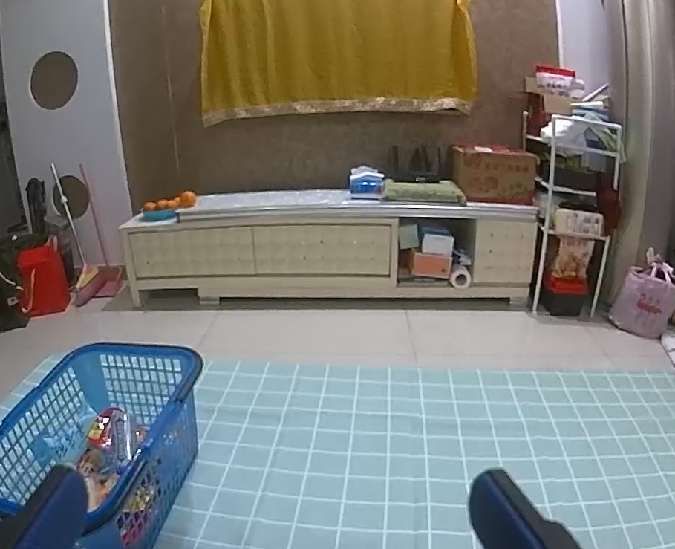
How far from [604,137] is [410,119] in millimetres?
819

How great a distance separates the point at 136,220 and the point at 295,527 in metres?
1.723

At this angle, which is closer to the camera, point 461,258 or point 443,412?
point 443,412

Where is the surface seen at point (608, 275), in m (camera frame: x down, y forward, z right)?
(-0.036, 1.711, 1.162)

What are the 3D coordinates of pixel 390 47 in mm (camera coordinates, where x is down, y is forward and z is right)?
(-934, 1714, 237)

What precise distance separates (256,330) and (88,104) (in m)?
1.371

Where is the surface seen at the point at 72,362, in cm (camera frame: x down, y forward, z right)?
(9.8, 47.2, -31.4)

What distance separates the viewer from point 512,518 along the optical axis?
0.086 metres

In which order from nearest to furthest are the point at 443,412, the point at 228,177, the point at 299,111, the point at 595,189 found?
the point at 443,412 → the point at 595,189 → the point at 299,111 → the point at 228,177

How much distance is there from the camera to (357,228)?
173.3 cm

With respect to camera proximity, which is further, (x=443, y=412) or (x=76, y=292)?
(x=76, y=292)

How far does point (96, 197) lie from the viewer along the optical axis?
6.648ft

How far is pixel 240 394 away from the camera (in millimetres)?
617

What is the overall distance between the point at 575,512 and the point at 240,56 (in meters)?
1.888

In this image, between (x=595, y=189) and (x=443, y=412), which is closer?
(x=443, y=412)

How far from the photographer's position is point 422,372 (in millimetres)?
668

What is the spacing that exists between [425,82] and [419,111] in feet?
0.468

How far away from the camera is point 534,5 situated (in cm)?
163.1

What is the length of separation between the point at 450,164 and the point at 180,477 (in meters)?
1.776

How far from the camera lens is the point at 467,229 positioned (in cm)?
176.5

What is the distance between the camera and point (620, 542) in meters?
0.361

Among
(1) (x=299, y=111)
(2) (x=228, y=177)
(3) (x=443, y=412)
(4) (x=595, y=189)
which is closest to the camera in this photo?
(3) (x=443, y=412)

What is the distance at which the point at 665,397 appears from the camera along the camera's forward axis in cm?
58.7
